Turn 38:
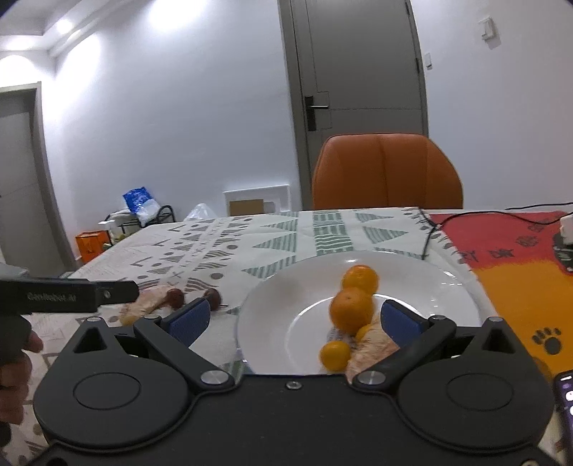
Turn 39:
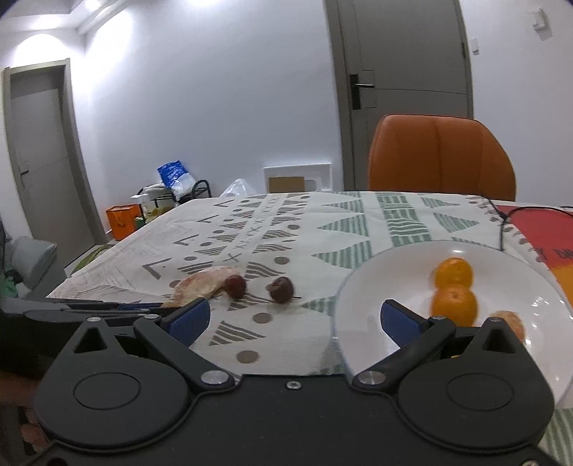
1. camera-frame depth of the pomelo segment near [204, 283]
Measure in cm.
about 27.7 cm
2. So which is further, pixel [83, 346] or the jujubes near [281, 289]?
the jujubes near [281, 289]
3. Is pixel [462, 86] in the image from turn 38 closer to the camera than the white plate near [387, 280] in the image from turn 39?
no
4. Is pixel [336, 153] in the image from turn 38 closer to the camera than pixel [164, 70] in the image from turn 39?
yes
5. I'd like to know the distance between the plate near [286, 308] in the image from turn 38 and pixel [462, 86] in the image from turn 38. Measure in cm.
about 135.1 cm
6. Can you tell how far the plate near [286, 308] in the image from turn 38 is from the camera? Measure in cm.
about 25.9 cm
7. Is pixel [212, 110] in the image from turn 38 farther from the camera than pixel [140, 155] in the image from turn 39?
no
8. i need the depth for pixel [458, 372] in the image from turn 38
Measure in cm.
about 5.2 cm
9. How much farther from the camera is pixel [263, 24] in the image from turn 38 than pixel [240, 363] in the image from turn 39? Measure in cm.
117.6 cm
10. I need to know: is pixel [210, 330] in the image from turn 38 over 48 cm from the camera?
no
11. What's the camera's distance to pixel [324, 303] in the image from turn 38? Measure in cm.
about 27.4 cm
